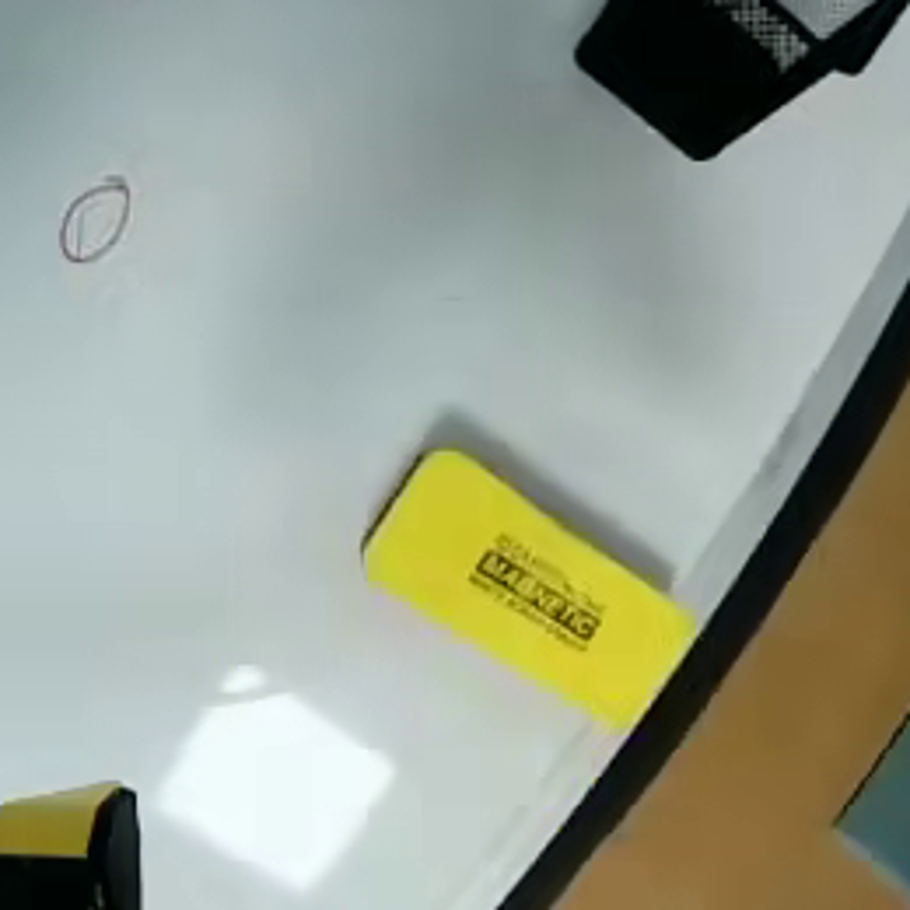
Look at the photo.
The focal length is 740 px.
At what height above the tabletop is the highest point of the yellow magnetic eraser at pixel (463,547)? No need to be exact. Its top is 3cm up.
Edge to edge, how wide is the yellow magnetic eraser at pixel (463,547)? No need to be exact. Just about 5cm.
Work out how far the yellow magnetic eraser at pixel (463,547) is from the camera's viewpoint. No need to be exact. I'd say 23cm.
